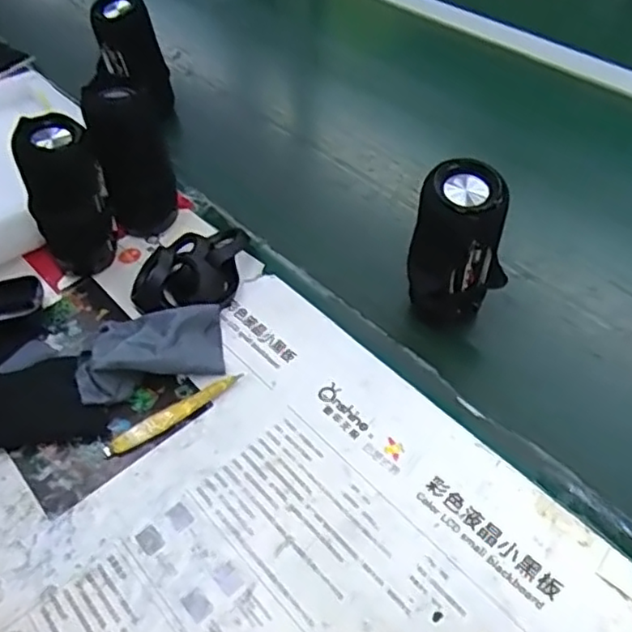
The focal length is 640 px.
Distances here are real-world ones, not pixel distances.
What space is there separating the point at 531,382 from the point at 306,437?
0.651 ft

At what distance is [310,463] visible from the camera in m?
0.485

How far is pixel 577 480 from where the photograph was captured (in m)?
0.460

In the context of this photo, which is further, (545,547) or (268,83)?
(268,83)

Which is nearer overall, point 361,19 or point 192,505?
point 192,505

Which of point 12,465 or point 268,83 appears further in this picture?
point 268,83

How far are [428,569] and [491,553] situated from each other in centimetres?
4.4

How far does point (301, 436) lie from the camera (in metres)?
0.501

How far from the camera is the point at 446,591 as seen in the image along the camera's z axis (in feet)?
1.373

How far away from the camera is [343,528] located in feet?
1.478

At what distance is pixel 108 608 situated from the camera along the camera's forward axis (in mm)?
426

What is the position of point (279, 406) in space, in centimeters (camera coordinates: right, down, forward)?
(-3.0, 7.3, 51.8)

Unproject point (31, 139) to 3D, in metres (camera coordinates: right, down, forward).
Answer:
(-0.239, -0.148, 0.541)

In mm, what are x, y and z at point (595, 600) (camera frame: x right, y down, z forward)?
(176, 179, 406)

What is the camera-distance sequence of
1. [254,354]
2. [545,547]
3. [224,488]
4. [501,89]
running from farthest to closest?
[501,89] → [254,354] → [224,488] → [545,547]

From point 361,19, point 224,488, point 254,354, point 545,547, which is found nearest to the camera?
point 545,547

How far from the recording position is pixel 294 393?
52.6 centimetres

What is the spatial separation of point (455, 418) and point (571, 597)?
0.145 m

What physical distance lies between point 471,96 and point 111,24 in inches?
22.49

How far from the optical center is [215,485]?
475 mm

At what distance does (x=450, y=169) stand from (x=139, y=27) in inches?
17.93

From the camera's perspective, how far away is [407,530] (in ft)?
1.463

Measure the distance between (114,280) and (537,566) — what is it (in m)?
0.452
